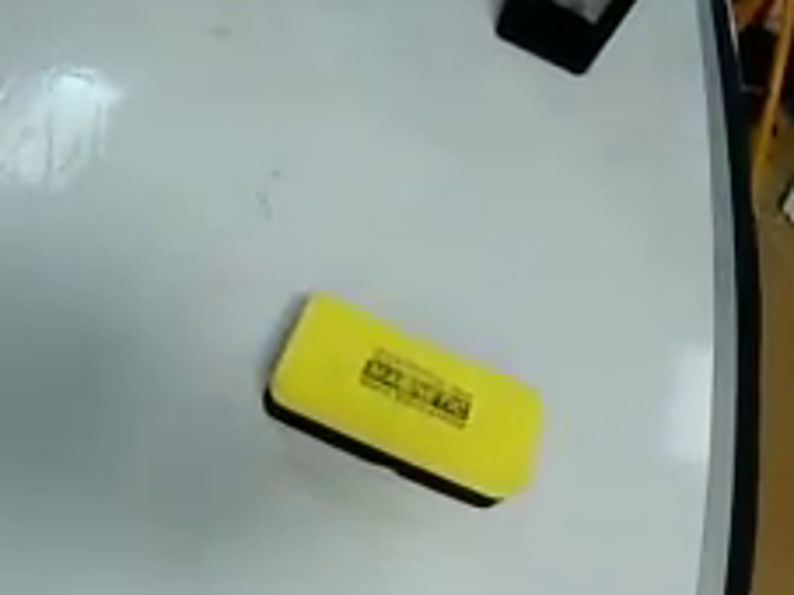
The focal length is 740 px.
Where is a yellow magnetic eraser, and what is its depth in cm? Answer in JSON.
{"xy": [362, 386], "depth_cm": 28.9}
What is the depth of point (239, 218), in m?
0.340
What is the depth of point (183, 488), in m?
0.269
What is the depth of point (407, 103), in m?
0.415
